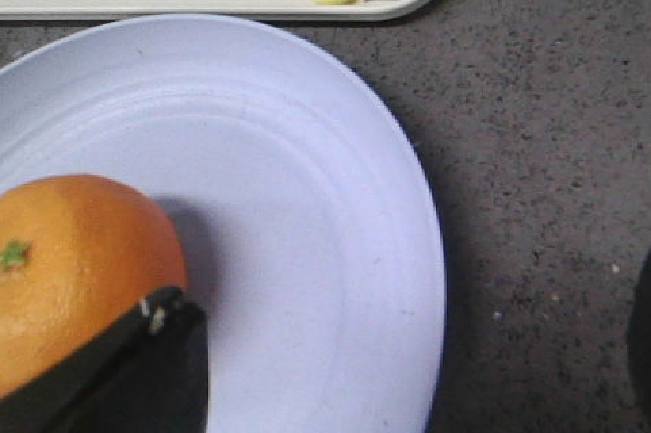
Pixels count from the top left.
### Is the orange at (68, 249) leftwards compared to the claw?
Yes.

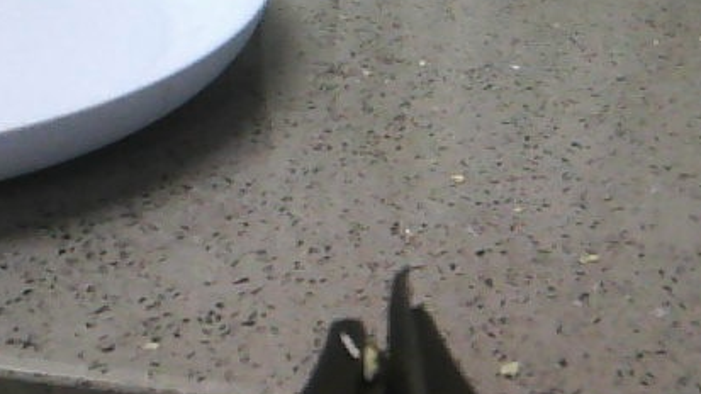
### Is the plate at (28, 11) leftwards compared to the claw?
Yes.

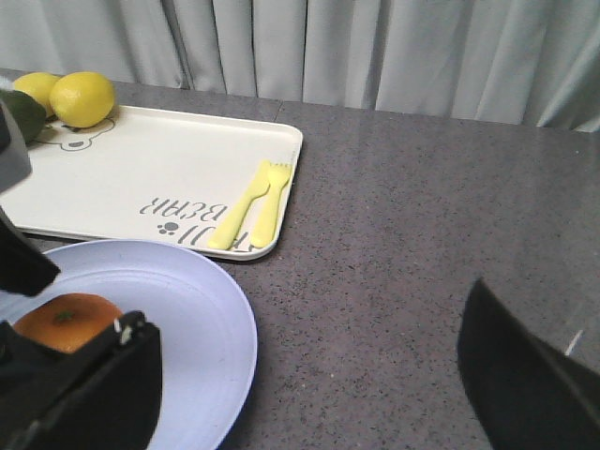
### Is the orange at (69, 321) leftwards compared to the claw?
Yes.

